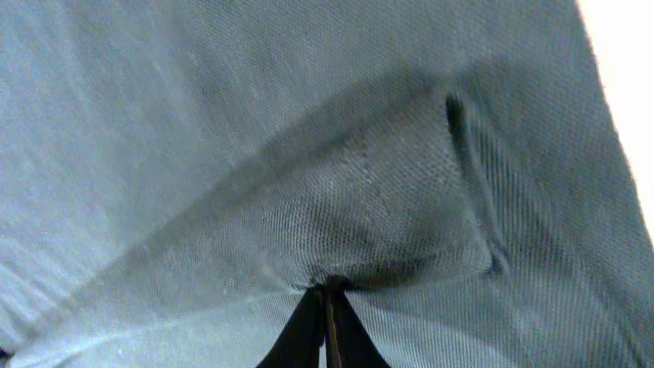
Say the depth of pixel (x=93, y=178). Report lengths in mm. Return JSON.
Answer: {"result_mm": 143}
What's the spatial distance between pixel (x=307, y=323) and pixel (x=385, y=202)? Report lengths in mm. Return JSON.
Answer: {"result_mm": 36}
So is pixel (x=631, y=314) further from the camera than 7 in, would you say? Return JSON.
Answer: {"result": false}
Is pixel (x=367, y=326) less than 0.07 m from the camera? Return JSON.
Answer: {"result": false}
